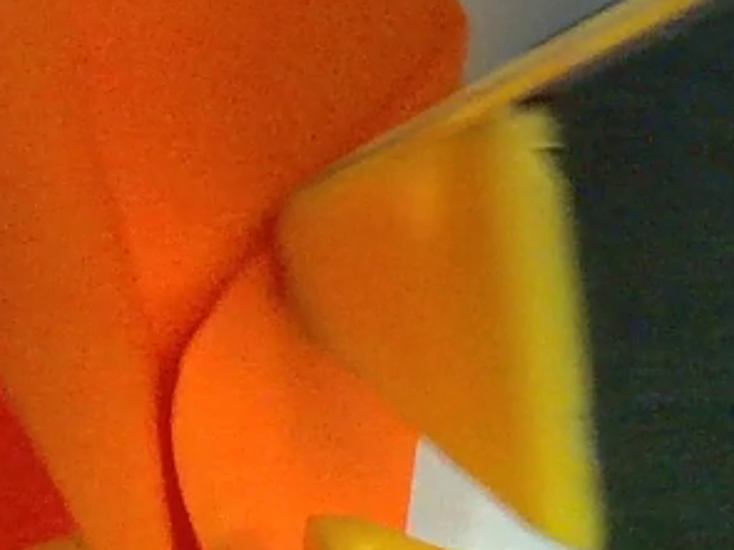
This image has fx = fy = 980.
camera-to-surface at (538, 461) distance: 3.0 inches.
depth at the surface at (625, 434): 2.9 inches.
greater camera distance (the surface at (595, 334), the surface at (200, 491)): The surface at (200, 491).
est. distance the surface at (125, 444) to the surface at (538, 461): 1.6 inches.
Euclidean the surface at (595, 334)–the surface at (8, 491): 2.4 inches.
